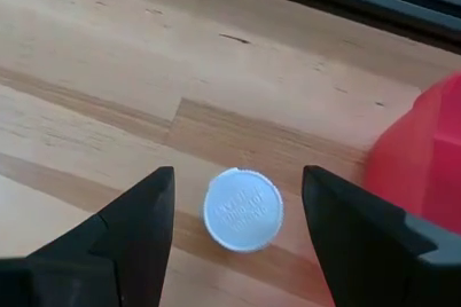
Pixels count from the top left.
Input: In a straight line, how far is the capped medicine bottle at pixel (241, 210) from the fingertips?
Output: About 16 millimetres.
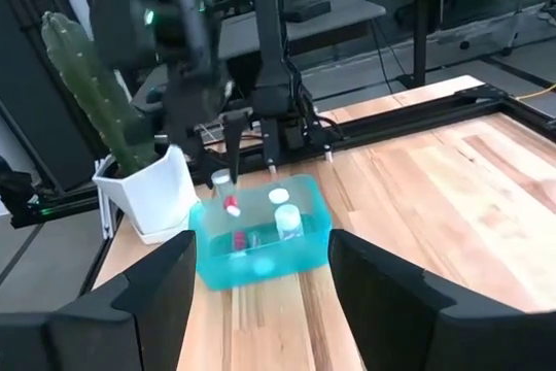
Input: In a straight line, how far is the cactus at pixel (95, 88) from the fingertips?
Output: About 420 millimetres.
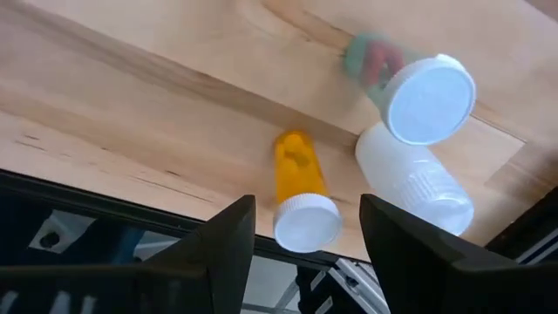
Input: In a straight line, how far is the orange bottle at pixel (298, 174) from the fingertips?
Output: About 22 millimetres.
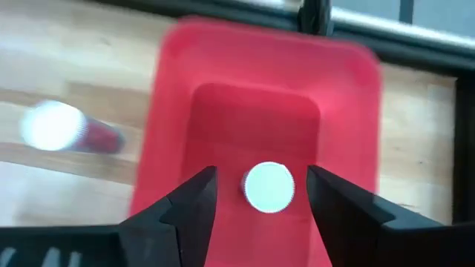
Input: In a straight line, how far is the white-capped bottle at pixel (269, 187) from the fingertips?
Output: About 21 millimetres.
